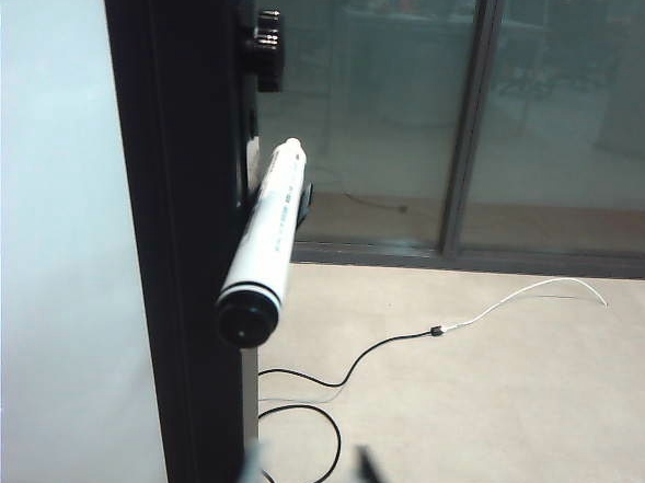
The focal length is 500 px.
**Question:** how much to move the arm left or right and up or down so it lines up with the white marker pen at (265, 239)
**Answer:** Left by 0.7 in, up by 0.5 in.

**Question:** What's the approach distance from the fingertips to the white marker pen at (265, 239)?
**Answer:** 2.3 in.

